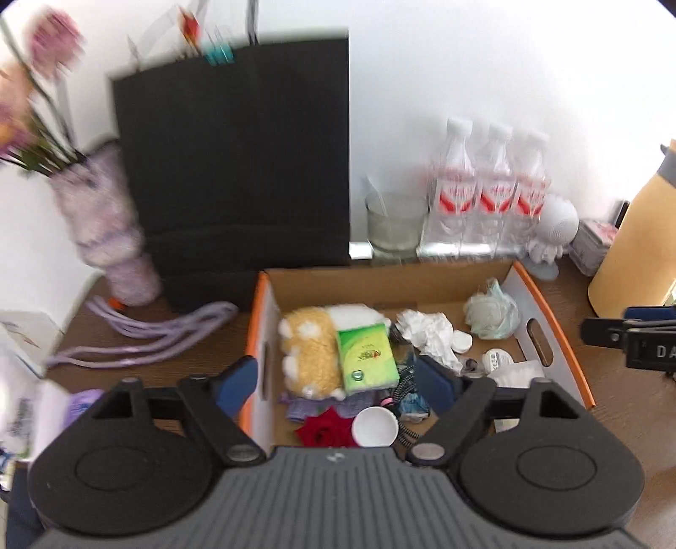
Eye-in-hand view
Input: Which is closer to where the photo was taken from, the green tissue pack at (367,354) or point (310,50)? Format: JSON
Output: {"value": "point (310,50)"}
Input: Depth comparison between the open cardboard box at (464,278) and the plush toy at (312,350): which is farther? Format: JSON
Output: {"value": "open cardboard box"}
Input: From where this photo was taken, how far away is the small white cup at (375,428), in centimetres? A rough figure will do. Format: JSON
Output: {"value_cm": 26}
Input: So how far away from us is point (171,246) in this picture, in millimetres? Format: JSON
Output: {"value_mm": 346}
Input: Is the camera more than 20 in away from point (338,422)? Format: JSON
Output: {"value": false}
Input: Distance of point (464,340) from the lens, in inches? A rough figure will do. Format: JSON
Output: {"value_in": 14}
